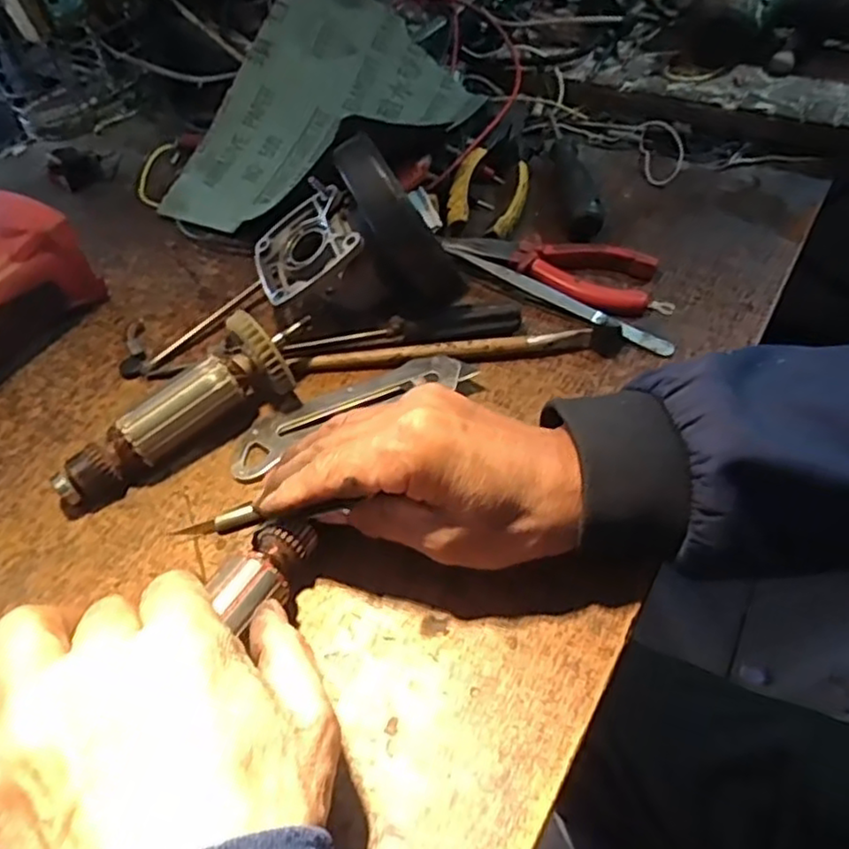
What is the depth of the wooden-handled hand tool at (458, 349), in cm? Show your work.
Opposite edges: (292, 360), (621, 341)
True span across the view ≈ 19.2 cm
Apparent span = √((621 - 292)² + (360 - 341)²) = 330 px
Focal length ≈ 690 px
Distance = focal length · true span / apparent span = 690 · 19.2 / 330 = 40.1 cm
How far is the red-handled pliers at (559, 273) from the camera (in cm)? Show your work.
Opposite edges: (451, 250), (674, 307)
True span across the view ≈ 14.8 cm
Apparent span = √((674 - 451)² + (307 - 250)²) = 230 px
Distance = focal length · true span / apparent span = 690 · 14.8 / 230 = 44.4 cm
